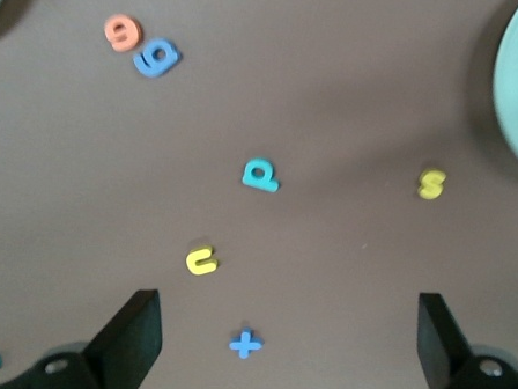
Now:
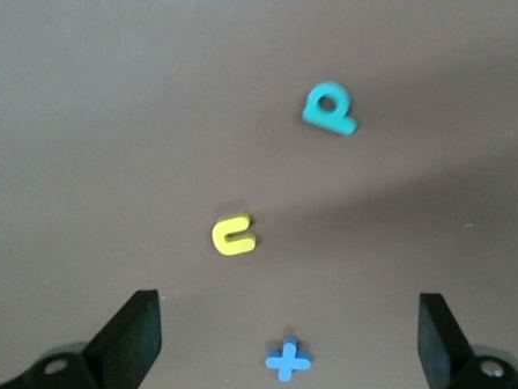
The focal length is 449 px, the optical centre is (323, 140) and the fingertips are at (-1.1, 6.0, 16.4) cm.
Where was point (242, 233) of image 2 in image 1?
[207, 259]
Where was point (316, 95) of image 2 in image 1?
[250, 167]
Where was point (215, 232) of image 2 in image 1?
[188, 259]
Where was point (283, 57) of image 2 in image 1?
[226, 143]
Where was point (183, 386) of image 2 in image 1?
[170, 366]
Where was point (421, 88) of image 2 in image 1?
[321, 158]
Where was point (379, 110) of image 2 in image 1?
[294, 174]
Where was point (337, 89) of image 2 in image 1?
[263, 163]
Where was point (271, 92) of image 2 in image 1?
[219, 166]
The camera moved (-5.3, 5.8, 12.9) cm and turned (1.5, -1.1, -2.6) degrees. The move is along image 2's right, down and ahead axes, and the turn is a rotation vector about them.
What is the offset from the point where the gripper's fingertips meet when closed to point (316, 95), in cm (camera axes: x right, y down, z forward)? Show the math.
Match in image 1: (250, 167)
Lens distortion: small
With the camera's turn undone = (250, 167) rotated by (-1.5, 1.1, 2.6) degrees = (257, 176)
Parallax in y = 176 − 95 = 81 px
Pixels from centre = 176 − 140 = 36 px
Depth = (focal length × move down − pixels from centre × move ahead) / parallax = (449 × 5.8 − 36 × 12.9) / 81 = (2604.2 − 464.4) / 81 = 2139.8 / 81 = 26.4 cm
Right of the camera = (x − centre x) × depth / focal length = (316 − 323) × 26.4 / 449 = -0.4 cm
Down from the camera = (y − centre y) × depth / focal length = (95 − 140) × 26.4 / 449 = -2.6 cm
Offset = (right, down, depth) − fingertips = (-0.4, -2.6, 26.4) − (-1.1, 6.0, 16.4) = (0.7, -8.6, 10.0) cm
Is that point where the fingertips would close? no
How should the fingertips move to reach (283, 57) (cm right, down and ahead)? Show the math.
Match in image 1: (226, 143)
Lens distortion: small
With the camera's turn undone = (226, 143) rotated by (-1.5, 1.1, 2.6) degrees = (235, 151)
Parallax in y = 151 − 57 = 94 px
Pixels from centre = 151 − 140 = 11 px
Depth = (focal length × move down − pixels from centre × move ahead) / parallax = (449 × 5.8 − 11 × 12.9) / 94 = (2604.2 − 141.9) / 94 = 2462.3 / 94 = 26.2 cm
Right of the camera = (x − centre x) × depth / focal length = (283 − 323) × 26.2 / 449 = -2.3 cm
Down from the camera = (y − centre y) × depth / focal length = (57 − 140) × 26.2 / 449 = -4.8 cm
Offset = (right, down, depth) − fingertips = (-2.3, -4.8, 26.2) − (-1.1, 6.0, 16.4) = (-1.2, -10.8, 9.8) cm
Is that point where the fingertips would close? no
